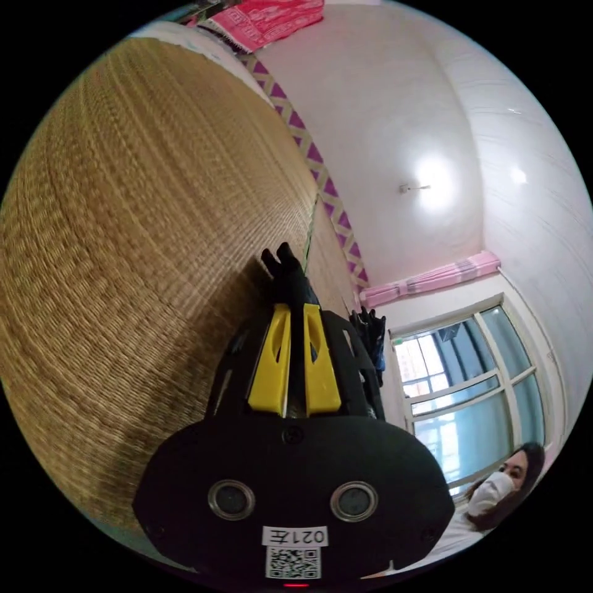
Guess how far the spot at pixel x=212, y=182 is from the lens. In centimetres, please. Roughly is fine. ~20 cm.
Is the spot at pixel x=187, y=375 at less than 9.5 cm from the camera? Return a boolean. False
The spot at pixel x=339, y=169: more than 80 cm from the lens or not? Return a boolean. True
